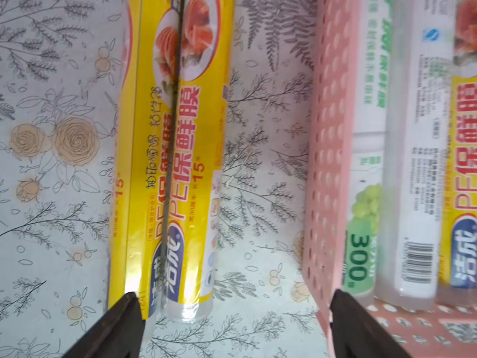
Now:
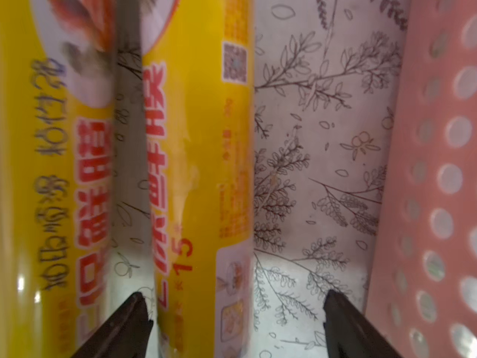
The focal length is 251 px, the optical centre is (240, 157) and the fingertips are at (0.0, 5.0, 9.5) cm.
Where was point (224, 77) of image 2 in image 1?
[222, 97]
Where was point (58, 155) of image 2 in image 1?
[156, 126]
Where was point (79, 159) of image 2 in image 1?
[163, 130]
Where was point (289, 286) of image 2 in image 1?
[260, 211]
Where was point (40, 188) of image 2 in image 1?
[149, 140]
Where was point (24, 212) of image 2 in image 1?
[142, 149]
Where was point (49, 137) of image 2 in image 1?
[154, 118]
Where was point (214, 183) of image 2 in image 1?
[217, 137]
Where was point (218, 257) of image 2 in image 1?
[213, 174]
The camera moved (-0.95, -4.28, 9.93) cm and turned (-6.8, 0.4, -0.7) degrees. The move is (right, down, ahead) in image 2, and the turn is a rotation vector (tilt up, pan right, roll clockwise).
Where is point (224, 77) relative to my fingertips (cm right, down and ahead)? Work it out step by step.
In image 1: (222, 97)
Lens distortion: small, but non-square pixels can throw off triangulation
Estimated depth ≈ 7.7 cm
Right of the camera ≈ -0.5 cm
Down from the camera ≈ -2.3 cm
Offset = (right, down, depth) - fingertips = (-0.5, -2.3, 7.7) - (0.0, 5.0, 9.5) = (-0.5, -7.3, -1.8) cm
Would closing now pinch that exact spot? no
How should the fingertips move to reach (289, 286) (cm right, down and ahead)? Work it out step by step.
In image 1: (260, 211)
Lens distortion: small
Without the rotation = (260, 211) rotated by (6.8, -0.4, 0.7) degrees = (257, 181)
Disparity in y = 181 - 286 = -105 px
Pixels from centre = 181 - 157 = 24 px
Depth = (focal length × move down - pixels from centre × move ahead) / disparity = (251 × (-4.28) - 24 × 9.93) / (-105) = (-1074.28 - 238.32) / (-105) = -1312.6 / (-105) = 12.5 cm
Right of the camera ≈ 2.4 cm
Down from the camera ≈ 6.0 cm
Offset = (right, down, depth) - fingertips = (2.4, 6.0, 12.5) - (0.0, 5.0, 9.5) = (2.4, 1.0, 3.0) cm
Would closing now pinch that exact spot? no
